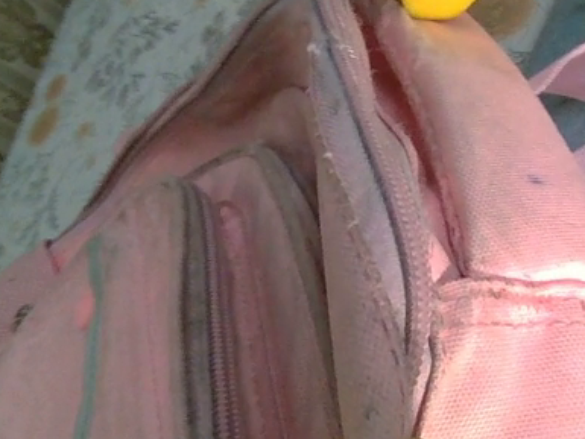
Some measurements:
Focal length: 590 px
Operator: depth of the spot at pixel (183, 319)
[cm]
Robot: I'd say 16.6 centimeters.
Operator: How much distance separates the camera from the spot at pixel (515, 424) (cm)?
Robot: Close to 9.7 centimeters.
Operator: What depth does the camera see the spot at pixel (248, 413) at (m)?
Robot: Somewhere near 0.147 meters.
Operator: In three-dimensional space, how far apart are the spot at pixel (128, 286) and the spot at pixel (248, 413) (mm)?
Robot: They're about 64 millimeters apart.
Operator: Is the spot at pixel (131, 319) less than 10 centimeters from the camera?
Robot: nope
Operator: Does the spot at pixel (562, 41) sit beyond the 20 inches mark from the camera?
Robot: nope
